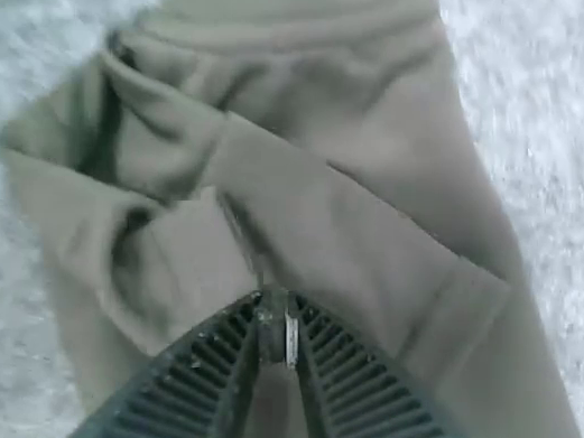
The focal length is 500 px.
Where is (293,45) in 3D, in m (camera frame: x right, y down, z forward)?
(0.000, -0.048, 0.141)

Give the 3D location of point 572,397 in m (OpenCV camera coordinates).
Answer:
(0.098, 0.062, 0.172)

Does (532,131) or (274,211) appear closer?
(274,211)

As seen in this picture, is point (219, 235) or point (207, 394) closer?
point (207, 394)

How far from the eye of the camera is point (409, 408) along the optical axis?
0.091 m

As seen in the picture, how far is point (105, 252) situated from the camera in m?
0.130

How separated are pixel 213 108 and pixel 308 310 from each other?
0.059 meters

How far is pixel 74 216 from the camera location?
0.131 meters

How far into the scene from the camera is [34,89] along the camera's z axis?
0.140 meters

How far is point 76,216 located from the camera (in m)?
0.131

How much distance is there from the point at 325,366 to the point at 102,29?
0.351ft

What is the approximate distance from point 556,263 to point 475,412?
58 mm

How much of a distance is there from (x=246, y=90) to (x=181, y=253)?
0.157 feet

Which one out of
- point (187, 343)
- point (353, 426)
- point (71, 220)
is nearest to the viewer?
point (353, 426)

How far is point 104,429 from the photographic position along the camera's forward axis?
8.3 centimetres

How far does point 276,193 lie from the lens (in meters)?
0.139

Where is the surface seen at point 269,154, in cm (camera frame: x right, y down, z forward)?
(-0.6, -1.8, 13.7)

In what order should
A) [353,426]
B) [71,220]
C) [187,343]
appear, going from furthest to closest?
[71,220], [187,343], [353,426]

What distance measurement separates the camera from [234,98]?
0.460 ft

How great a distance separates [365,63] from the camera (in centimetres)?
14.5

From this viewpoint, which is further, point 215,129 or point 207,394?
point 215,129

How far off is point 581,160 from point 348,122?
8.4 centimetres

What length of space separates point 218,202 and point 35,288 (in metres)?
0.057
